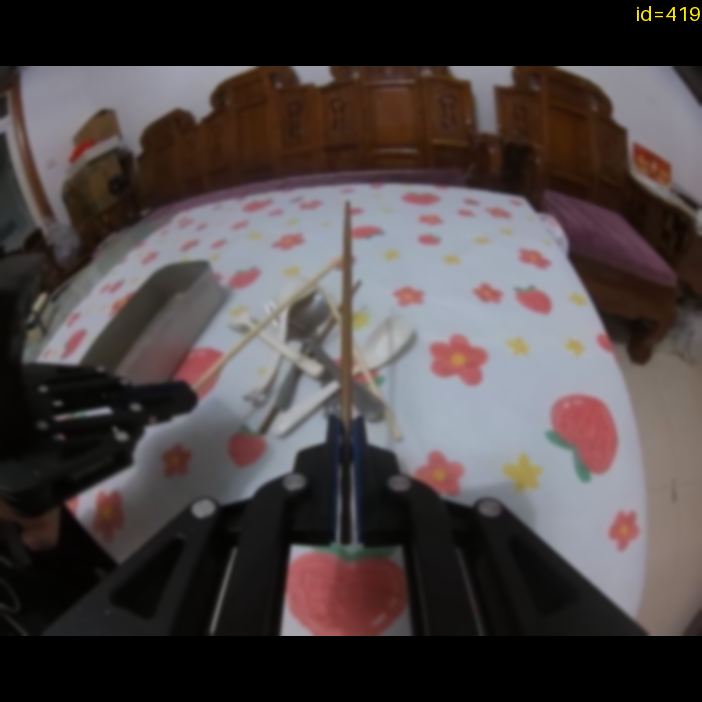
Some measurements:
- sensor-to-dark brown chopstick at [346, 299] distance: 15.7 cm
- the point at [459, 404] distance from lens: 21.9 cm
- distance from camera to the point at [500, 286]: 31.1 cm
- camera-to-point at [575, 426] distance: 18.5 cm
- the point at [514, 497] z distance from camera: 16.2 cm
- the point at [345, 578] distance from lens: 14.3 cm
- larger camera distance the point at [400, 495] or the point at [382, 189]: the point at [382, 189]
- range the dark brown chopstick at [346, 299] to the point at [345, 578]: 17.3 cm
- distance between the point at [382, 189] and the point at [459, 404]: 54.1 cm
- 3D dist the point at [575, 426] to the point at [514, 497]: 8.9 cm
